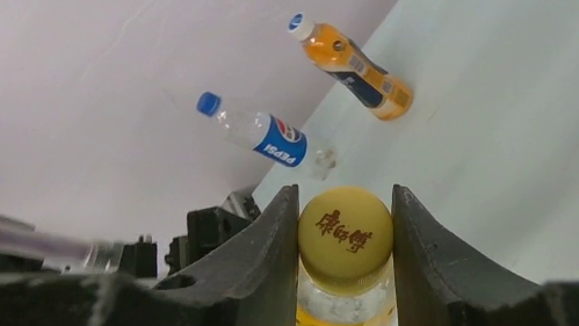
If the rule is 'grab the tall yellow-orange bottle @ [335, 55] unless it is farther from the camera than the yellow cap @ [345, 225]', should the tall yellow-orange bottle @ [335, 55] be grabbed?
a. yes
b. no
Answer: b. no
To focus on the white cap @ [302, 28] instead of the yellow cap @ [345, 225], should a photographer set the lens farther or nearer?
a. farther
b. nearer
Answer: a. farther
